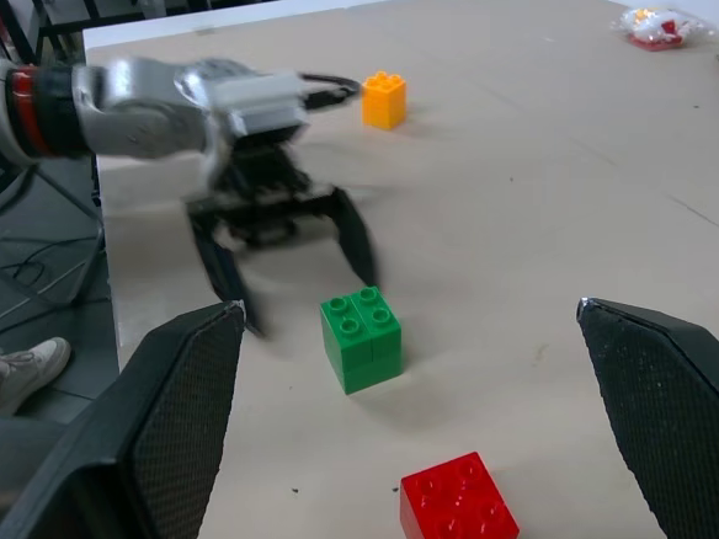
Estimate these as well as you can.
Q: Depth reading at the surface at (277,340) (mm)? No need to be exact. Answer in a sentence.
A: The depth is 268 millimetres.
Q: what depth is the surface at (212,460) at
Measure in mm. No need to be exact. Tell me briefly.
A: 80 millimetres from the camera.
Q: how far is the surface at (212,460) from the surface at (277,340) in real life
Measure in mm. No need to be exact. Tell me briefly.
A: About 189 millimetres, straight-line.
